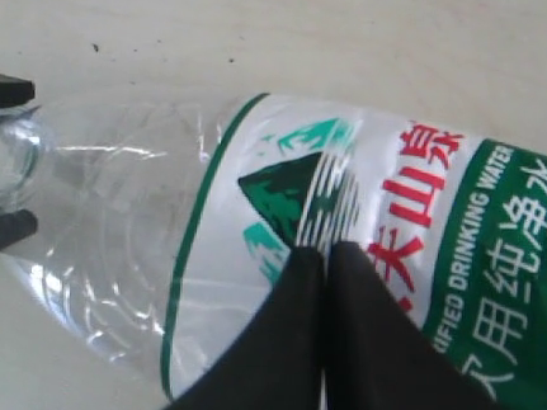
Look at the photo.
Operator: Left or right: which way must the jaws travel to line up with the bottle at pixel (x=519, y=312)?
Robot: Right!
